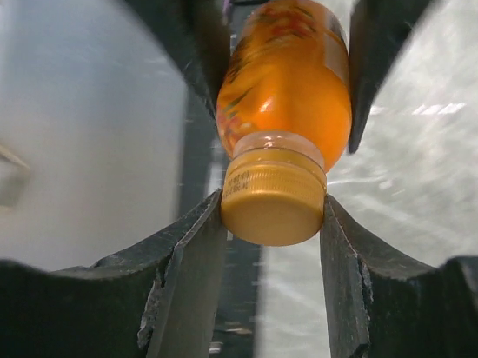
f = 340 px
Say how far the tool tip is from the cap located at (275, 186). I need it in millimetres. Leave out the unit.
34

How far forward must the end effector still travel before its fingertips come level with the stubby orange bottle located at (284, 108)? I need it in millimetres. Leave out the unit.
19

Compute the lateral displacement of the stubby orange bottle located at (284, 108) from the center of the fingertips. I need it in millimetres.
right 5

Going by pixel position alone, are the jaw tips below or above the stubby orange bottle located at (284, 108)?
below

